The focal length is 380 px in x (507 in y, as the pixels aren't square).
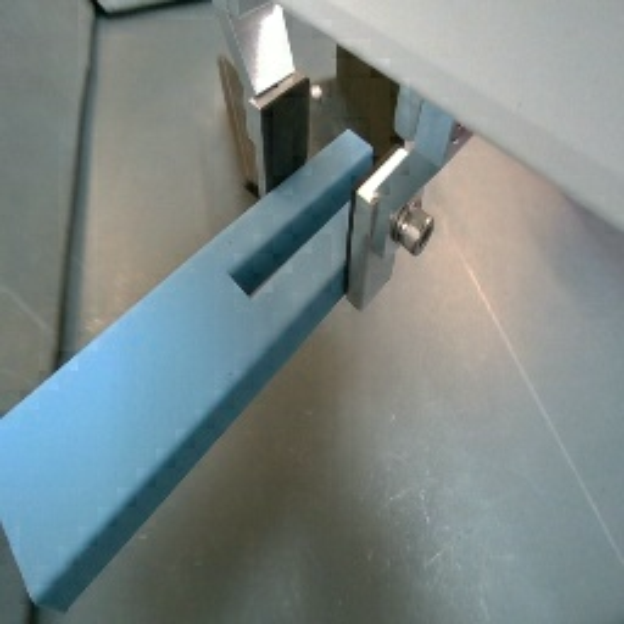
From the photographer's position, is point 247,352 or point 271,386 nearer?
point 247,352

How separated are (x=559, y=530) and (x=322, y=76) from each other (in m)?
0.312

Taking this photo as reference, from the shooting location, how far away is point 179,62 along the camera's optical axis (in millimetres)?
368

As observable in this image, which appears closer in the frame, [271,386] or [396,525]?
[396,525]

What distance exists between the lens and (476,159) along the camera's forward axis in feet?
0.956

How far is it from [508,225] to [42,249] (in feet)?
0.999

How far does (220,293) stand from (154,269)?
0.143 meters

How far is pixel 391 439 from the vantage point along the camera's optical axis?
7.64 inches

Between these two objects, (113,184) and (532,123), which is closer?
(532,123)

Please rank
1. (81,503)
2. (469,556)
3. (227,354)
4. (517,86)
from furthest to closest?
(469,556)
(227,354)
(81,503)
(517,86)

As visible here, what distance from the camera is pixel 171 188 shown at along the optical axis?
0.285 meters

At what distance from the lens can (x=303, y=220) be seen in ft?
0.494

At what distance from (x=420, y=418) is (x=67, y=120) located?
31.5 cm

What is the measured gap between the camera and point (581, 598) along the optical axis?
0.160 metres

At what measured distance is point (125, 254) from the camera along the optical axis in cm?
25.7

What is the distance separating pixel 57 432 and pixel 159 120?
0.904 feet

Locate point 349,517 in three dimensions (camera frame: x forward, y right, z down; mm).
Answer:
(177, 21, 72)

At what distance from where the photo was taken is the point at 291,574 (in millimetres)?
168

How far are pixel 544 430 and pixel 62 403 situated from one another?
0.695ft

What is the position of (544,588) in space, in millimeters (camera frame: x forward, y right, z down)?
(162, 103, 89)

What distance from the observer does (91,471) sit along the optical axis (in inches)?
3.86

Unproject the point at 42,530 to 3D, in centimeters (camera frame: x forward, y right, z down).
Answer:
(9.2, -6.4, 4.0)

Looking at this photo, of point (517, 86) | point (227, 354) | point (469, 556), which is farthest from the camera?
point (469, 556)
